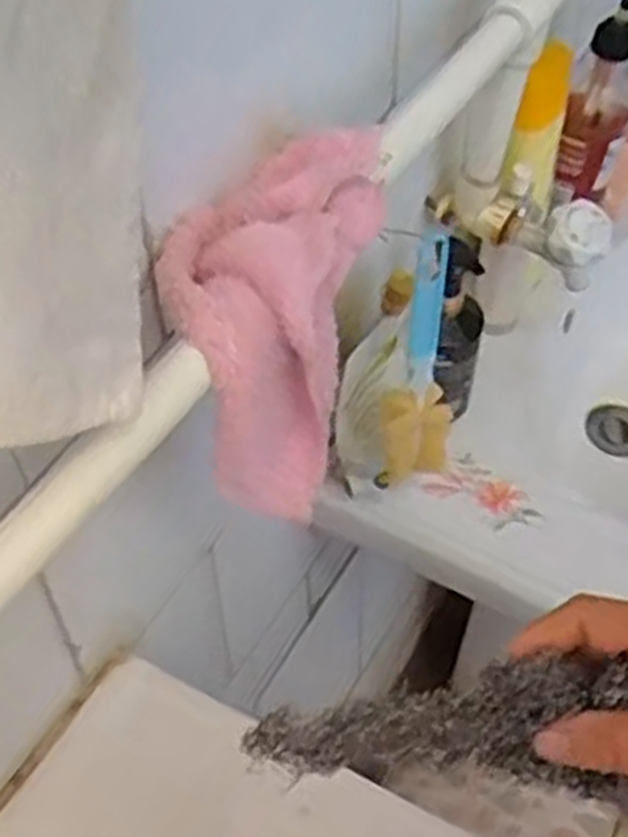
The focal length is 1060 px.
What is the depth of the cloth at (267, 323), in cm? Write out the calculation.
Endpoints: (330, 128), (242, 507)
Actual size ~ 20.8 cm
Apparent size = sqrt((330 - 242)**2 + (507 - 128)**2) = 389 px
Depth = focal length * actual size / apparent size = 1060 * 20.8 / 389 = 56.7 cm
